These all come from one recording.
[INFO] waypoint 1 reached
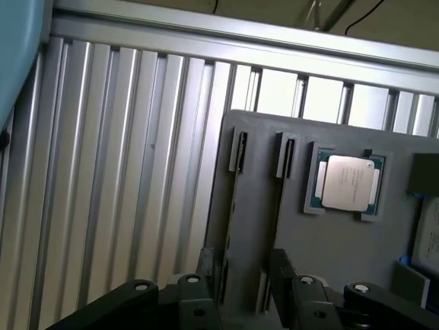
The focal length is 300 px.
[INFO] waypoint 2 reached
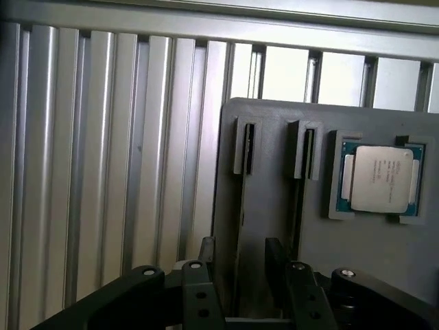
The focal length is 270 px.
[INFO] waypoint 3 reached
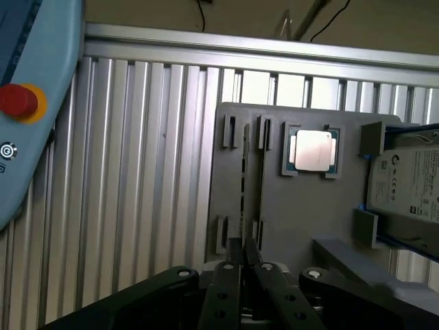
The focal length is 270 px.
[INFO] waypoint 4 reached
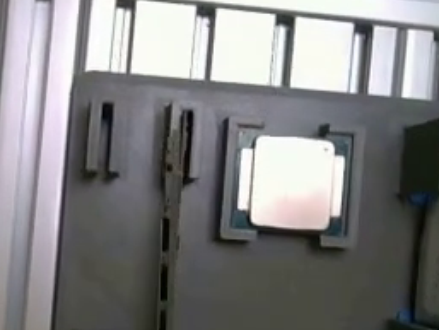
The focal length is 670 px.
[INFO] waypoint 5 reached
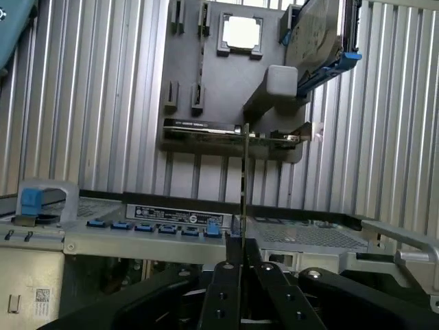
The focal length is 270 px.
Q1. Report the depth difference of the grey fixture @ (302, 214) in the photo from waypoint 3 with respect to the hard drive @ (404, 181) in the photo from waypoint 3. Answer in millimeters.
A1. I'd say 58 millimeters.

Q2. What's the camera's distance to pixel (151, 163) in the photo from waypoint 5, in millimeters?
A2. Pixel (151, 163) in the photo from waypoint 5 sits about 382 millimeters away.

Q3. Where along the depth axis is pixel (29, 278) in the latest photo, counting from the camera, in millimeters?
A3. I'd estimate 208 millimeters.

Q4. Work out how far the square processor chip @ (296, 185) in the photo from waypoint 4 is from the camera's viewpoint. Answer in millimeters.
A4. 321 millimeters.

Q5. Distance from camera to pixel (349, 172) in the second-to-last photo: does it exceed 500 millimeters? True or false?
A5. False.

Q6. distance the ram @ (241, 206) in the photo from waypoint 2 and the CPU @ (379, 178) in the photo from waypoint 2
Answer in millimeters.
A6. Around 90 millimeters, point to point.

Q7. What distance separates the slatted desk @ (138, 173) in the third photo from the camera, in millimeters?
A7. About 302 millimeters from the camera.

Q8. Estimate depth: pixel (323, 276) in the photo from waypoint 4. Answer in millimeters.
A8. About 334 millimeters.

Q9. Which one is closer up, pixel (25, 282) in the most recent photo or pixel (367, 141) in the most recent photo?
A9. Pixel (25, 282) in the most recent photo is closer to the camera.

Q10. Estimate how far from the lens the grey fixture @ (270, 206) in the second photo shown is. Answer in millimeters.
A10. The camera is 184 millimeters from the grey fixture @ (270, 206) in the second photo shown.

